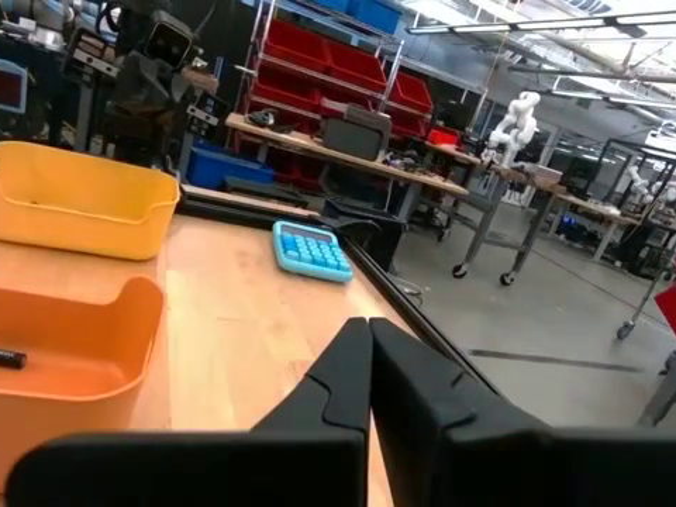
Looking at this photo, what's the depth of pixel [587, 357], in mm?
Depth: 3012 millimeters.
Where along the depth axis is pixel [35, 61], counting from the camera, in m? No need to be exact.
Pixel [35, 61] sits about 2.17 meters away.
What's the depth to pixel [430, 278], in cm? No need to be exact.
The camera is 349 centimeters from pixel [430, 278].
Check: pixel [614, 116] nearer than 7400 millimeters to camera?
yes
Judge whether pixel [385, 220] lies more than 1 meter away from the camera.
yes
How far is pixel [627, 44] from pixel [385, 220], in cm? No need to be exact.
~408 centimeters
